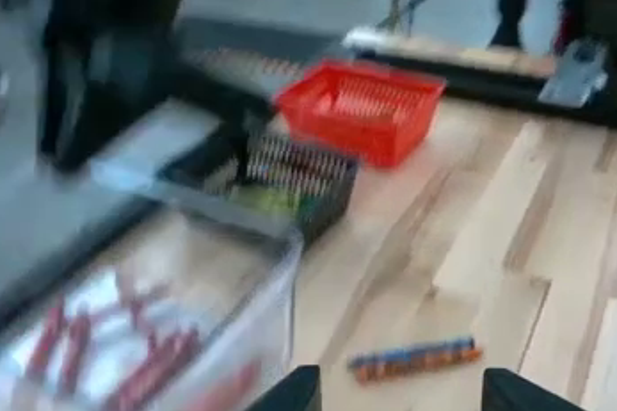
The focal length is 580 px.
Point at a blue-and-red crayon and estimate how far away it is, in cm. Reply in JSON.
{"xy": [413, 356], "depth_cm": 40.3}
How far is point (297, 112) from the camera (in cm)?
59.6
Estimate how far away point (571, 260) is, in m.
0.481
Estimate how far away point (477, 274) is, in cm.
47.1
